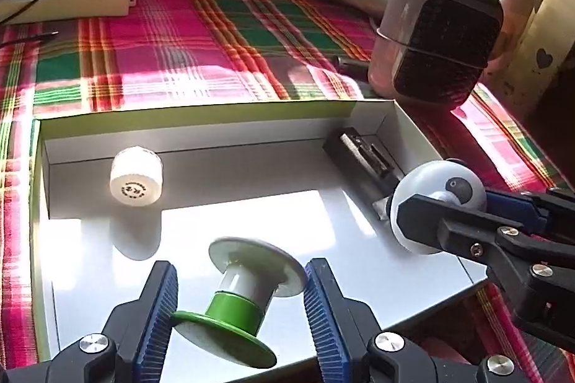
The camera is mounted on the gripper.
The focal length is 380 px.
If someone denied that the power strip is farther from the camera than the little white cylinder at pixel (134, 177), would they be right or wrong?

wrong

If I want to set a napkin beside the little white cylinder at pixel (134, 177) on the side away from the power strip, which side of the little white cylinder at pixel (134, 177) is that in the image, left or right?

right

In a copy of this image mirrored top-to-bottom, is the little white cylinder at pixel (134, 177) to the right or left of the power strip?

right

If a depth cutoff kept only the closer of the power strip and the little white cylinder at pixel (134, 177), would the power strip be kept?

no

